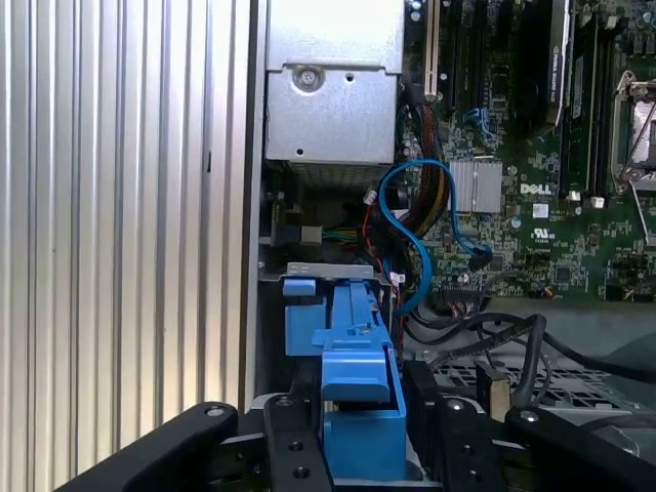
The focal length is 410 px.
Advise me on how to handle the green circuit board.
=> Hold it by the edges and avoid static.
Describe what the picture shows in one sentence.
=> A black gripper reaches toward blue plastic brackets inside an open Dell computer, with a green circuit board and cables on the right and a ridged metal surface on the left.
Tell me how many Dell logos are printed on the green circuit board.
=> There is one Dell logo.
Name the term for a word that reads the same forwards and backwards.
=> A palindrome
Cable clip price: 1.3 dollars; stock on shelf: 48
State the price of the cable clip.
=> 1.3 dollars
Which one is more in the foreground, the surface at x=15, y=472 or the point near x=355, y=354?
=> The point near x=355, y=354, by the look of it.
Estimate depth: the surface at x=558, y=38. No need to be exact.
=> Estimated at 0.26 m.
